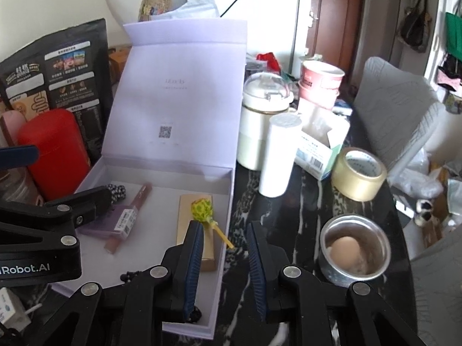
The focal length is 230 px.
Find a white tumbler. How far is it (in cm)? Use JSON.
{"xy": [277, 154], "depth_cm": 31.9}
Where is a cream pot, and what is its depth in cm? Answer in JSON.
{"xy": [260, 121], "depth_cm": 34.4}
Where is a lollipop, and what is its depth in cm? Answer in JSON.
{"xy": [203, 209], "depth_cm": 26.4}
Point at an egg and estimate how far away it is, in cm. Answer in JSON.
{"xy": [354, 250], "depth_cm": 24.7}
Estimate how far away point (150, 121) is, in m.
0.35
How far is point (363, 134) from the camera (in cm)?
55.8
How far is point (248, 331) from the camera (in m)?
0.21
